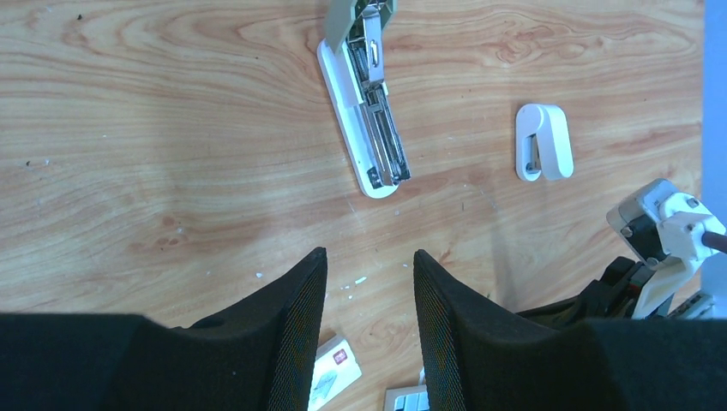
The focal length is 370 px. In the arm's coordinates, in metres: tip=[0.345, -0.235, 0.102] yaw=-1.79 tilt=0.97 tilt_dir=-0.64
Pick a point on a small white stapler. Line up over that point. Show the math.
Small white stapler: pixel (357, 19)
Where the gripper would land: (292, 234)
Error right in the image ~ 0.014 m
Error up in the image ~ 0.115 m
Image right, in the arm's axes = (cos(yaw), sin(yaw)) = (cos(-1.79), sin(-1.79)) = (-0.217, -0.976)
Image up, in the arm's axes = (-sin(yaw), cos(yaw)) = (0.976, -0.217)
Move = error right * image right + error up * image up = 0.014 * (-0.217, -0.976) + 0.115 * (0.976, -0.217) = (0.109, -0.039) m
Target = tip + move = (0.345, -0.235) + (0.109, -0.039) = (0.454, -0.274) m
Distance to move = sqrt(0.109**2 + (-0.039)**2) = 0.116 m
Lined up to begin with (within 0.02 m)? 0.116 >= 0.02, so no
